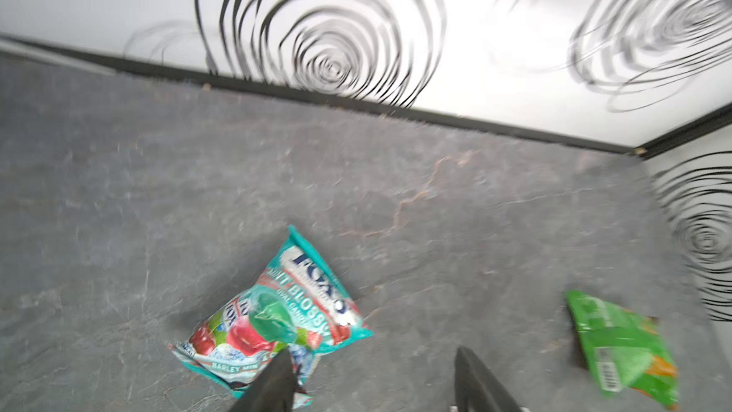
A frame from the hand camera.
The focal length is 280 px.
If a crop box centered on the green packet located at (628, 358) were slid until it was centered on the teal packet located at (296, 312), would it slide right or left?
Left
Sliding the teal packet located at (296, 312) straight sideways in the image until it meets the green packet located at (628, 358), which direction would it travel: right or left?
Right
If both were the same real size, which would look smaller in the photo: the green packet located at (628, 358) or the teal packet located at (296, 312)?
The green packet
